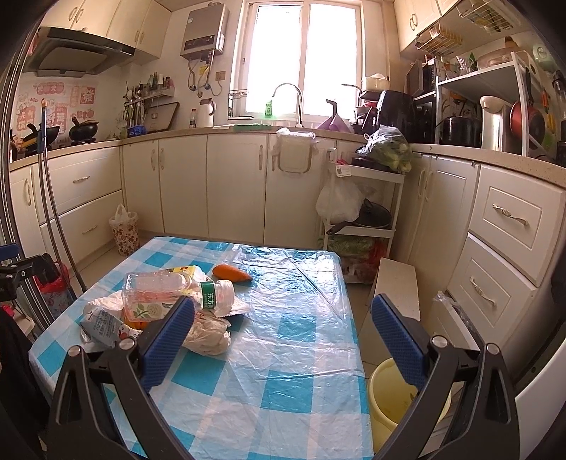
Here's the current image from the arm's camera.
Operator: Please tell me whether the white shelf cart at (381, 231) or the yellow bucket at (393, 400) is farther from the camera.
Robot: The white shelf cart.
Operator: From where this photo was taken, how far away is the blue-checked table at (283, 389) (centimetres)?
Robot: About 20.8 cm.
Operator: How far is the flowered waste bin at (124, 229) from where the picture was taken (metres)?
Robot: About 1.143 m.
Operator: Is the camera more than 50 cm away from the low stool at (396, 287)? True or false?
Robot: True.
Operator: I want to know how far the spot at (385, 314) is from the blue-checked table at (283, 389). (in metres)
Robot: About 0.186 m.
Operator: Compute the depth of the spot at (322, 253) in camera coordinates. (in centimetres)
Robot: About 51.7 cm.
